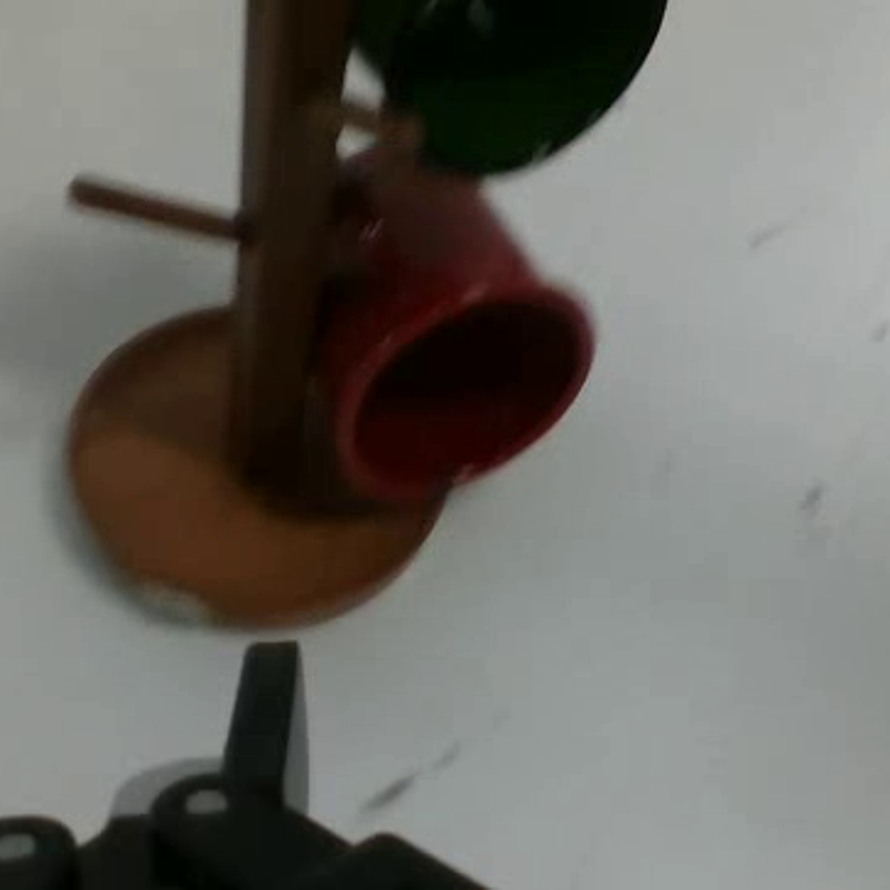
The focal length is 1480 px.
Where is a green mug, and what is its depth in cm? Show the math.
Pixel: (528, 23)
Opposite edges: (359, 44), (653, 44)
Apparent size = 653 - 359 = 294 px
Actual size ≈ 8.0 cm
Depth = focal length * actual size / apparent size = 1480 * 8.0 / 294 = 40.3 cm
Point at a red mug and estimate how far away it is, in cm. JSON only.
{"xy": [452, 371], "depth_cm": 54.6}
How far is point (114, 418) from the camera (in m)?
0.558
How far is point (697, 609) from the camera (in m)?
0.565
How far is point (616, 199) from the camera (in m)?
0.681
